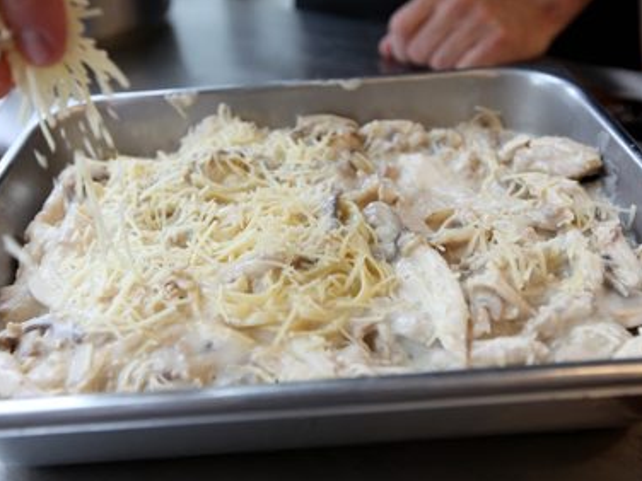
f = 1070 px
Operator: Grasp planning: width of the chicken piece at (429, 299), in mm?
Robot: approx. 30 millimeters
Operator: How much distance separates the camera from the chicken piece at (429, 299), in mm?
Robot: approx. 429 millimeters
